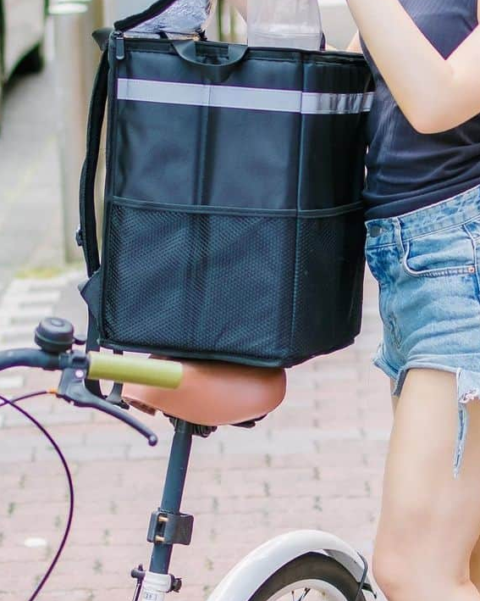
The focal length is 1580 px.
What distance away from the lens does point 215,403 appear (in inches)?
95.3

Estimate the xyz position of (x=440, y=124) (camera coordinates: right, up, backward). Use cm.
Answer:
(29, 26, -230)

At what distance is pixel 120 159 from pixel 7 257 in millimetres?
5090

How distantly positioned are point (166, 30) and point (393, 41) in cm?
34

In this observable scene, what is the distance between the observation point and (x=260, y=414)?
2466 millimetres

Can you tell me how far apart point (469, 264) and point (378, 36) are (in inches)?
15.8

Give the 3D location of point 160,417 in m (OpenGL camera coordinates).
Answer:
(-0.27, -0.39, -5.29)

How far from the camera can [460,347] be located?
2.45 metres

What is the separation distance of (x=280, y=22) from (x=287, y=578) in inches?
36.8

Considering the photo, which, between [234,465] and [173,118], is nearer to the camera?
[173,118]

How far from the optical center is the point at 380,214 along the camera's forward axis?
8.26ft

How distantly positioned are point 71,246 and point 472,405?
482 cm

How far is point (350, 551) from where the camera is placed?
9.34ft

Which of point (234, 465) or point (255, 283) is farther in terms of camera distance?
point (234, 465)

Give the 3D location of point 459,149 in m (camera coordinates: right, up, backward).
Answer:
(0.34, 0.23, -2.45)

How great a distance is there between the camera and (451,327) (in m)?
2.46

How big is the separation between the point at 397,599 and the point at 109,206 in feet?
2.58

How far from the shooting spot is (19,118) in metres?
10.5

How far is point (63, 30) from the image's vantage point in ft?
22.1

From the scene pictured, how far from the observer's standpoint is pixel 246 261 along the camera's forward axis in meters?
2.35
